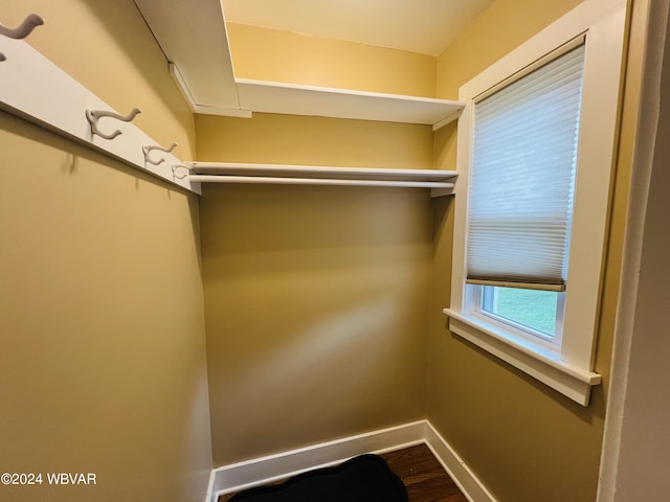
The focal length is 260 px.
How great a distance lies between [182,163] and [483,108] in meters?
1.45

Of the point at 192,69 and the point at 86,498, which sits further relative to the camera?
the point at 192,69

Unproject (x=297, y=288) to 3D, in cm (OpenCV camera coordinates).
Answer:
(-22, 22, 158)

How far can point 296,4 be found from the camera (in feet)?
4.05

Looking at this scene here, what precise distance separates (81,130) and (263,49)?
1.25 meters

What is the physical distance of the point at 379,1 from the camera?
122 cm

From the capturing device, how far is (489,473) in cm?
136

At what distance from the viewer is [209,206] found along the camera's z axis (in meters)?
1.42

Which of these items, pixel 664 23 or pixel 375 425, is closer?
pixel 664 23

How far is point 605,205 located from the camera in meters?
0.84

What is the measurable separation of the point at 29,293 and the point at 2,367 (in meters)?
0.11

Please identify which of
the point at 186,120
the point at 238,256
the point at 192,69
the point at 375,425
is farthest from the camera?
the point at 375,425

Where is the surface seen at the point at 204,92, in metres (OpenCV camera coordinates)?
(-0.61, -0.74, 1.21)

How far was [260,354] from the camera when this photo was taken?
157cm

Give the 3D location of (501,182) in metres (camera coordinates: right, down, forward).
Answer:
(0.79, -0.33, 1.24)

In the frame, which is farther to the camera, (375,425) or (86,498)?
(375,425)

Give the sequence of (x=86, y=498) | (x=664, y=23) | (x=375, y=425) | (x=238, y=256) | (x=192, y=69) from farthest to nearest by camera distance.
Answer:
(x=375, y=425), (x=238, y=256), (x=192, y=69), (x=86, y=498), (x=664, y=23)

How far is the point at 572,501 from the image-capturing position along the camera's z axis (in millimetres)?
981

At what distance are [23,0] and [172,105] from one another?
0.66 metres

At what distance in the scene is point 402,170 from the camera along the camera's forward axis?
1.46m

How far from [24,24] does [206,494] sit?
1.97 m

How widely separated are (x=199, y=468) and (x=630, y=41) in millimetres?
2339

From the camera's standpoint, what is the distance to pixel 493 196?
1293mm
